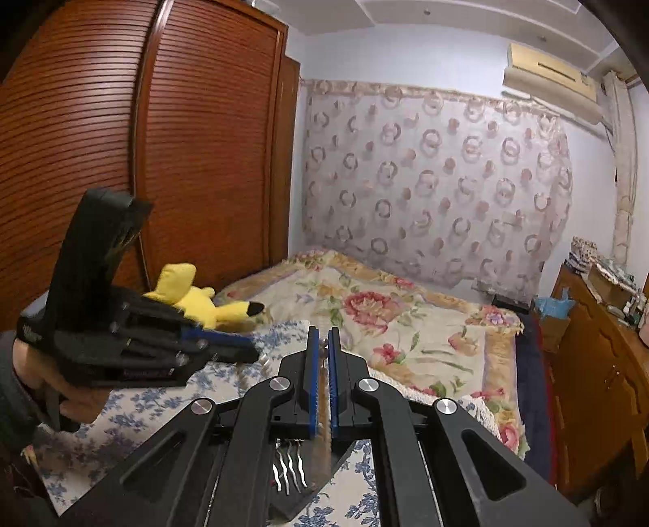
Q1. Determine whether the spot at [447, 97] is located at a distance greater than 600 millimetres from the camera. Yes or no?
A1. yes

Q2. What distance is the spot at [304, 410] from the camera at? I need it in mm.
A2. 72 millimetres, roughly.

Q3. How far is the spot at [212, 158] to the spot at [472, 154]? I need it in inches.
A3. My estimate is 67.1 inches.

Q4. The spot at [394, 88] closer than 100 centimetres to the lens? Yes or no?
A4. no

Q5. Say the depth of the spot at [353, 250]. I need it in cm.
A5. Estimated at 220.6 centimetres.

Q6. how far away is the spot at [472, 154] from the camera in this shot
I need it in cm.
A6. 144.8 centimetres from the camera.

